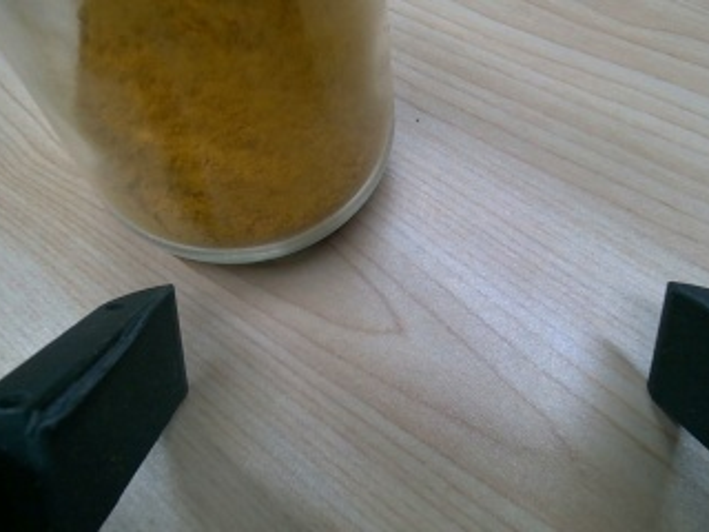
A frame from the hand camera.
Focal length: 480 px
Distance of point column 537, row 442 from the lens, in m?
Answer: 0.095
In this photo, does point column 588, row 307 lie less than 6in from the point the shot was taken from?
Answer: Yes.
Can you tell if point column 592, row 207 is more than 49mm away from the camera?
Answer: Yes.
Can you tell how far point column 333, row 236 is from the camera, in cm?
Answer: 11.7
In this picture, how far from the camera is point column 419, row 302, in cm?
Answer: 10.8
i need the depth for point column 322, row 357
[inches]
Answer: 4.1
